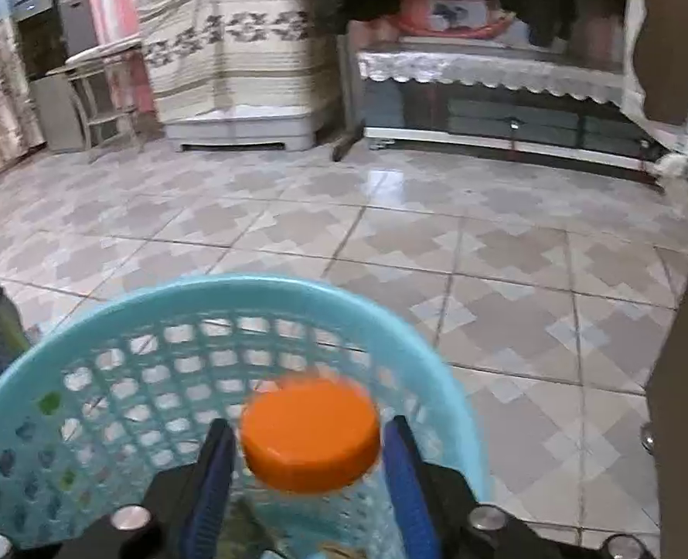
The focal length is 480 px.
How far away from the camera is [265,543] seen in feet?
1.092

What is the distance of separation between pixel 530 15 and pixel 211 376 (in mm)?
1553

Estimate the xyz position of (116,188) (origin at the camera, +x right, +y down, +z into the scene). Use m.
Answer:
(-0.941, -0.392, 1.801)

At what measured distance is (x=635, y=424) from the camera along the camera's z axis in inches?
28.85

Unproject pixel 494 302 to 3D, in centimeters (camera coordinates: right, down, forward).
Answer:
(34.2, 5.0, 104.4)

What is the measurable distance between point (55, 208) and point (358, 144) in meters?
1.311

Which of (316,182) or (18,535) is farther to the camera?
(316,182)

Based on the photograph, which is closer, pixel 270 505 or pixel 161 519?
pixel 161 519

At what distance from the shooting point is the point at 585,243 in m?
1.232

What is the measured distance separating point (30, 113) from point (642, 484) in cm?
334.5

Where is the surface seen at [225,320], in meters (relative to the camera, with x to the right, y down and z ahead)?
(-0.071, 0.024, 0.280)

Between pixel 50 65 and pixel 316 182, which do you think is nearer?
pixel 316 182

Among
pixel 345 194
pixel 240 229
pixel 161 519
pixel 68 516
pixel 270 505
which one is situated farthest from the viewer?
pixel 345 194

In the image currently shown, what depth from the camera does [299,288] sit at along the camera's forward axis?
261 millimetres

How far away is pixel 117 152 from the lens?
2.242 meters

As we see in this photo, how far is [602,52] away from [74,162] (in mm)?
2620

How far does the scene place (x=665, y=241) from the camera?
1.227 metres

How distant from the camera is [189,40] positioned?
172.0cm

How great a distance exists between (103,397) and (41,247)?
4.961 feet

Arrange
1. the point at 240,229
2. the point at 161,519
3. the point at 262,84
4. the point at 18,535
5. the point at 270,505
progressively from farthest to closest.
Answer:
1. the point at 262,84
2. the point at 240,229
3. the point at 270,505
4. the point at 18,535
5. the point at 161,519

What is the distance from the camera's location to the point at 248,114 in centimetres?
184.6

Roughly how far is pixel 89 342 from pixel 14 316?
45.3cm

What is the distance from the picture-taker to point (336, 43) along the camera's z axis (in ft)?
6.081
